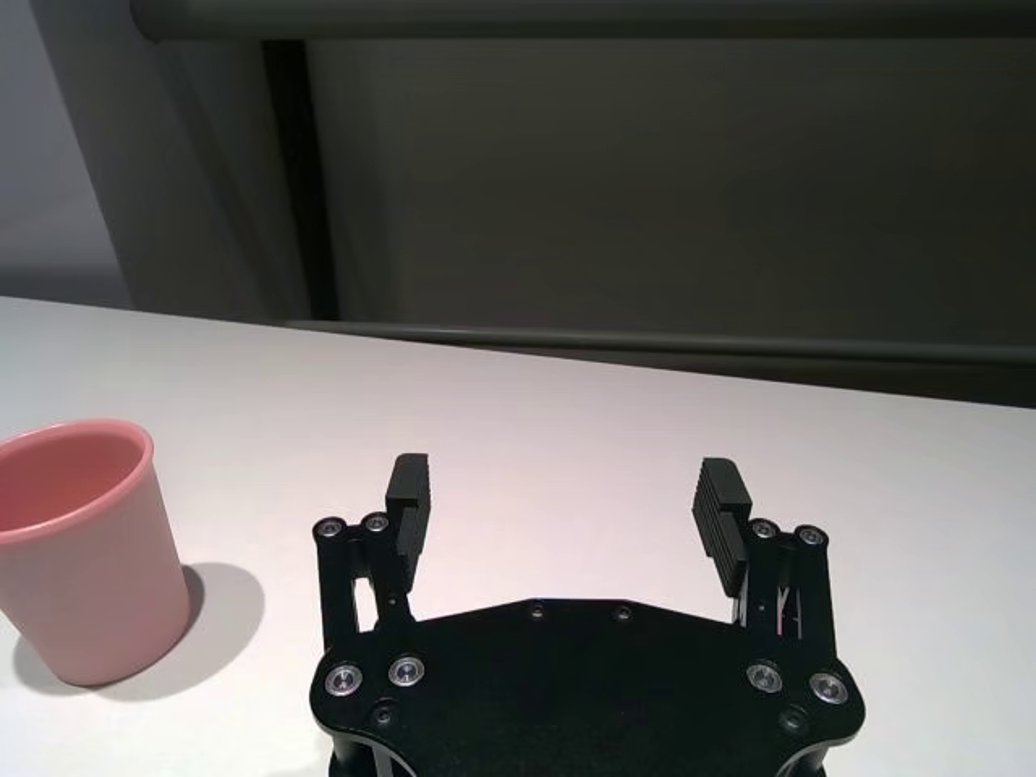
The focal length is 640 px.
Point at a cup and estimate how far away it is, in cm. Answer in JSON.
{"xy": [78, 546], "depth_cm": 20.4}
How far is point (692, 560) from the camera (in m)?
0.294
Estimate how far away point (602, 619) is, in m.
0.117
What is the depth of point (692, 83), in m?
0.785
